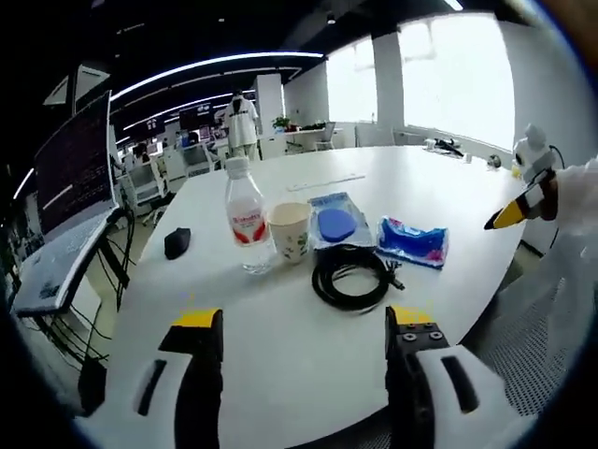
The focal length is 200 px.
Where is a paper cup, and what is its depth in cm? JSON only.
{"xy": [285, 233], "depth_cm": 28.1}
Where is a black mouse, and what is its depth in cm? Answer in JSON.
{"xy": [177, 240], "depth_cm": 35.9}
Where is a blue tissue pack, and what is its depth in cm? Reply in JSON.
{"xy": [402, 242], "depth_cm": 32.2}
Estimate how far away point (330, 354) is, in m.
0.181
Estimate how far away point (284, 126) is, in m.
3.533
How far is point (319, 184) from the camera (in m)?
0.647
